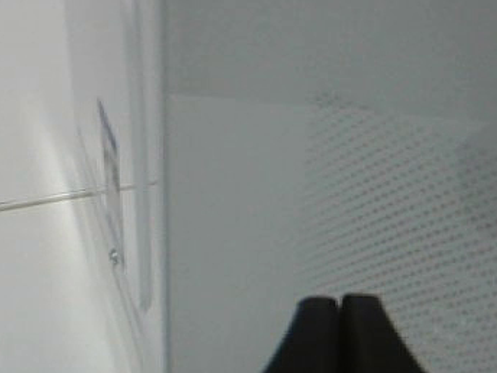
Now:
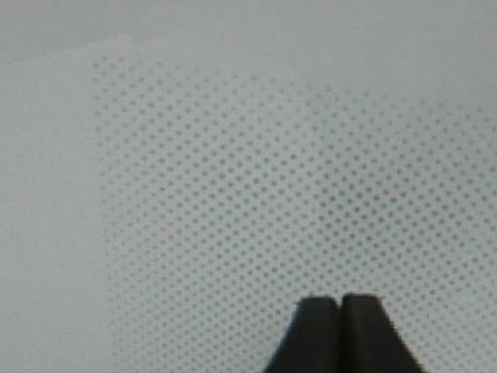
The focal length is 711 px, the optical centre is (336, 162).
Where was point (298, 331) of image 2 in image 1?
on the gripper
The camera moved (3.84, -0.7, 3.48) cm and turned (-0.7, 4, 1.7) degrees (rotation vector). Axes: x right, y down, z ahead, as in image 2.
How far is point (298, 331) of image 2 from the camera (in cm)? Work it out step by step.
In image 1: it moves with the camera, so can't triangulate
Depth ≈ 10.2 cm
